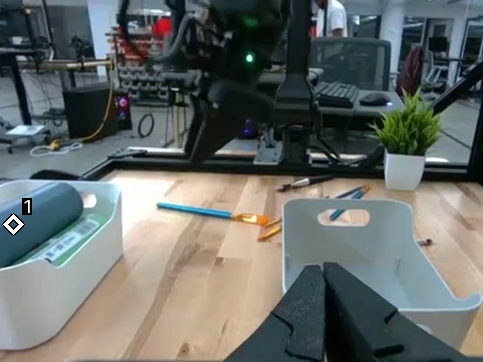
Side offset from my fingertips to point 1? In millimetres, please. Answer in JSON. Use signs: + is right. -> {"right_mm": -260}
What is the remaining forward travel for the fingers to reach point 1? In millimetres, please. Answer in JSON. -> {"result_mm": 222}
